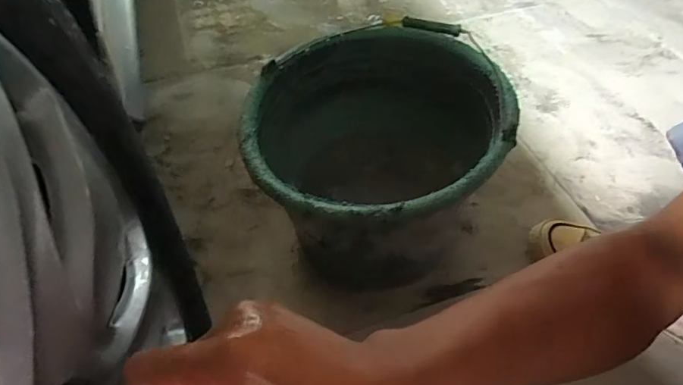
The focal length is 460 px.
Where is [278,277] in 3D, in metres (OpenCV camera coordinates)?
(-0.081, 0.110, 0.596)

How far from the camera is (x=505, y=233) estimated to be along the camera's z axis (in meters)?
0.617

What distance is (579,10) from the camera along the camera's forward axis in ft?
3.270

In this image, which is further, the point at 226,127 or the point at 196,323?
the point at 226,127

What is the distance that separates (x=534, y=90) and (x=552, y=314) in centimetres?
66.1

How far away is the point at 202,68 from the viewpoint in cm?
90.1

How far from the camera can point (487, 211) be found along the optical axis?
634 mm

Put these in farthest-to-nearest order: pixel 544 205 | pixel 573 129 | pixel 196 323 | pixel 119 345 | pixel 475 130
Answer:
pixel 573 129
pixel 544 205
pixel 475 130
pixel 196 323
pixel 119 345

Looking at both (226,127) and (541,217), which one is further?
(226,127)

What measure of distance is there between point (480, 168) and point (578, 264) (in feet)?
0.491

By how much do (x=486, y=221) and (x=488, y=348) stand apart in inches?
16.20

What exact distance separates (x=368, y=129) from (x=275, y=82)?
14.0 cm

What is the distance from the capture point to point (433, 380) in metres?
0.212

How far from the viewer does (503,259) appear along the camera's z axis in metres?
0.597

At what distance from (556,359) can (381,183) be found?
40.0 centimetres

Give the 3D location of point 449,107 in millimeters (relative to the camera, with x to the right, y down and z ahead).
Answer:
(138, -109, 587)

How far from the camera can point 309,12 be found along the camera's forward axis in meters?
1.016

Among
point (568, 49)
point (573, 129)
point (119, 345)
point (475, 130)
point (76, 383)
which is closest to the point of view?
point (76, 383)

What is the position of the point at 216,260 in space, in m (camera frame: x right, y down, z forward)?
(-0.164, 0.089, 0.615)

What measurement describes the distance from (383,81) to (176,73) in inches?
19.09

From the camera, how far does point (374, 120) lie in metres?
0.608

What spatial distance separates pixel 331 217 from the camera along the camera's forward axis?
0.399m

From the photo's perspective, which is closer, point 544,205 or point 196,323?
point 196,323
